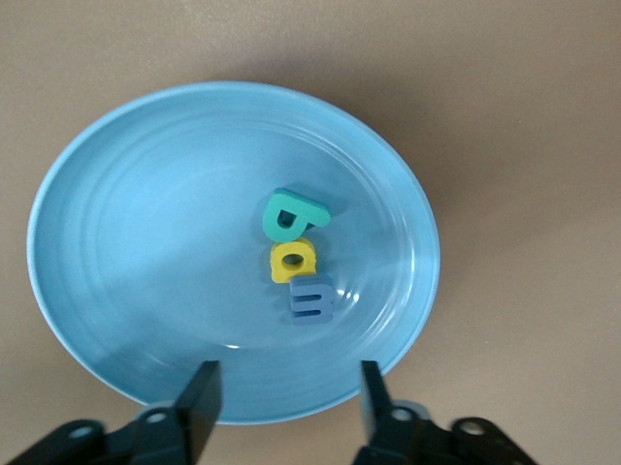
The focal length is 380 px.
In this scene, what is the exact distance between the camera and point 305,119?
16.3cm

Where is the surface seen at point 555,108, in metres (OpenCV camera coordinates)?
(0.122, -0.065, 0.188)

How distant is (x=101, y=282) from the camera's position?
0.195m

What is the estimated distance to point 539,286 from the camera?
23.7cm

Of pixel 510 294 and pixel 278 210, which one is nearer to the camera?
pixel 278 210

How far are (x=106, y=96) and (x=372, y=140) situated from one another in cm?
12.0

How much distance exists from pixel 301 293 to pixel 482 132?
12.5 centimetres

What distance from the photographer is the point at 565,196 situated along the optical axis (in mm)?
210

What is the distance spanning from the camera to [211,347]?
226 millimetres

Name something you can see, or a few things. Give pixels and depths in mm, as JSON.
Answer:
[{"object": "blue plate", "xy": [146, 241], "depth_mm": 193}]

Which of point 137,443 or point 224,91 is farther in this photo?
point 224,91

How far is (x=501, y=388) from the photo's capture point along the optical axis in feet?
0.904

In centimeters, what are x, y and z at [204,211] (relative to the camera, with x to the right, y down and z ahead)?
(-5.5, -1.3, 19.0)

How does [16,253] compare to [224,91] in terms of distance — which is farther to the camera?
[16,253]

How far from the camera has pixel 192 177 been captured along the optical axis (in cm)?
18.1

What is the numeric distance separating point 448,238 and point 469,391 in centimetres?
13.2

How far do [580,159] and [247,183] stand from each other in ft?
0.583

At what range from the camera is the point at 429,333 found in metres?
0.245
